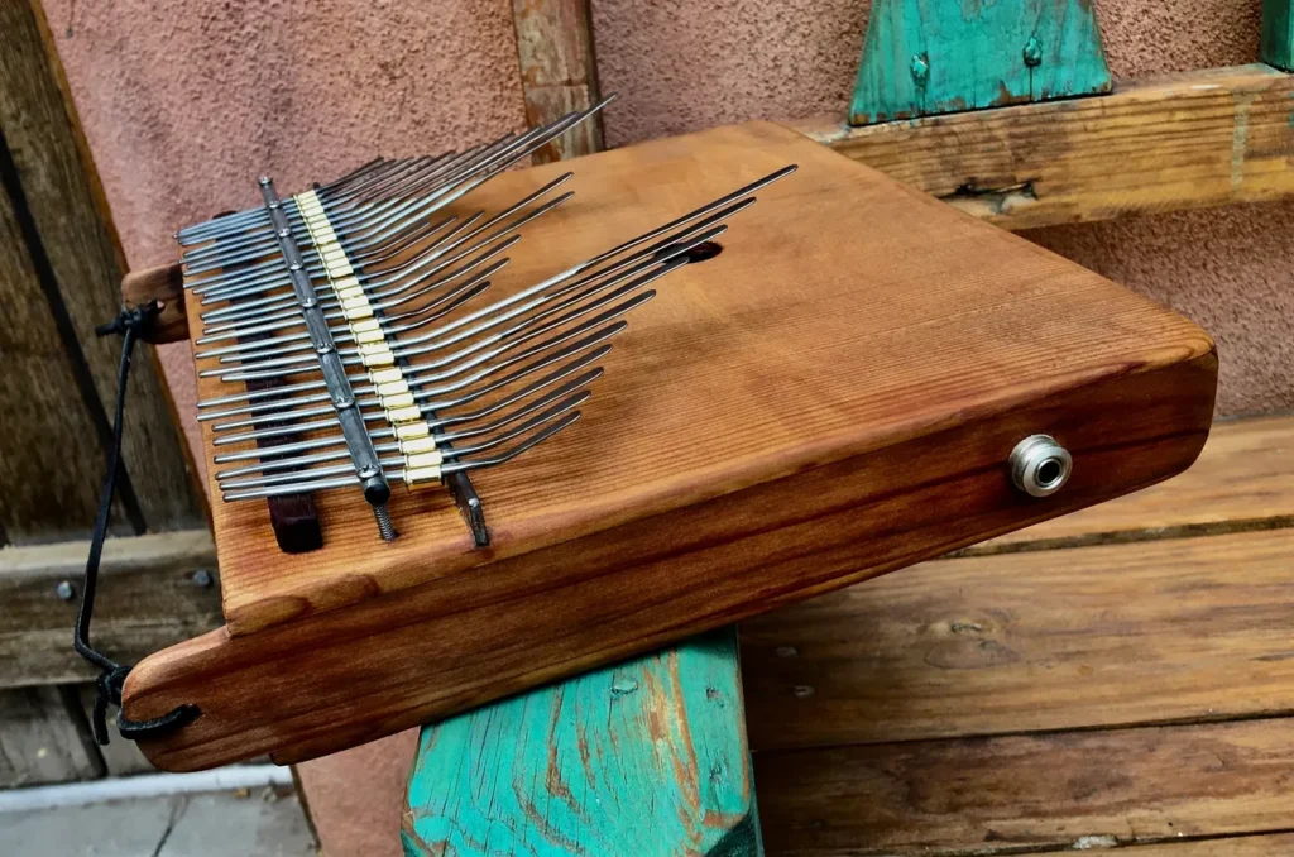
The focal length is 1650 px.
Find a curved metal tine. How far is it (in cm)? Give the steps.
Pixel: (473, 364)
Edge pixels: (216, 430), (655, 293)
Apparent size = sqrt((655 - 216)^2 + (430 - 293)^2) = 460 px
Actual size: about 12.0 cm
Depth = focal length * actual size / apparent size = 1650 * 12.0 / 460 = 43.0 cm
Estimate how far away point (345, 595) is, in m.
0.38
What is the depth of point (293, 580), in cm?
38.0
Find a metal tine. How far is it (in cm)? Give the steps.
Pixel: (525, 293)
Edge pixels: (204, 408), (784, 170)
Apparent size = sqrt((784 - 204)^2 + (408 - 170)^2) = 627 px
Actual size: about 16.6 cm
Depth = focal length * actual size / apparent size = 1650 * 16.6 / 627 = 43.7 cm
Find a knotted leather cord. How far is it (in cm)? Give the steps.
Pixel: (96, 553)
Edge pixels: (104, 743), (123, 312)
Apparent size = sqrt((123 - 104)^2 + (743 - 312)^2) = 431 px
Actual size: about 11.4 cm
Depth = focal length * actual size / apparent size = 1650 * 11.4 / 431 = 43.6 cm
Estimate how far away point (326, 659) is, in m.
0.39
